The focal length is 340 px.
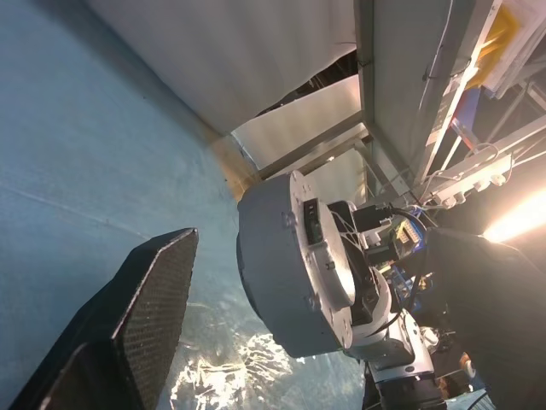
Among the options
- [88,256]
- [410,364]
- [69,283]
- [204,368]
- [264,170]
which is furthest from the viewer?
[264,170]

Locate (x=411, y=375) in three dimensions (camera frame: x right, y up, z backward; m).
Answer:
(0.125, -0.154, -0.304)

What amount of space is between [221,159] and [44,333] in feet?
2.003

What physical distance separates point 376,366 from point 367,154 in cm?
92.3

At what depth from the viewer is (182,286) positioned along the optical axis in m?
0.093

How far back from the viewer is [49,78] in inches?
11.79

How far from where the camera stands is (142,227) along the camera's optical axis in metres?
0.304

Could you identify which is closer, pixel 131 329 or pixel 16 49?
pixel 131 329

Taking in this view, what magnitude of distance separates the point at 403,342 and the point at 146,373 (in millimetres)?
272

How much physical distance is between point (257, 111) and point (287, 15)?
0.932 ft

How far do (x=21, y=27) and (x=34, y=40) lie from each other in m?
0.012

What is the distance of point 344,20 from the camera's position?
74.1 cm

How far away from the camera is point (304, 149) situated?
45.16 inches

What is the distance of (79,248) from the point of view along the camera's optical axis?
0.219 meters

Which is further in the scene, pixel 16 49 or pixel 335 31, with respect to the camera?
pixel 335 31

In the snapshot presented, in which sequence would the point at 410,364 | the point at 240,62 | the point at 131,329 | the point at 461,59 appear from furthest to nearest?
the point at 240,62
the point at 461,59
the point at 410,364
the point at 131,329

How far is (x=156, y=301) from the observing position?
0.242 feet

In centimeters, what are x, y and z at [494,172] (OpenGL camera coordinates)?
(73.8, 11.9, -111.4)

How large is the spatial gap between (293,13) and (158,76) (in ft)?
0.936

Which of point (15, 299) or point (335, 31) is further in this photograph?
point (335, 31)

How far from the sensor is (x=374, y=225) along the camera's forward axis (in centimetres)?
26.6

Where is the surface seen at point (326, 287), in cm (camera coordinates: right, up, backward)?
(2.0, -3.0, -12.7)

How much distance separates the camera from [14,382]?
14.3cm
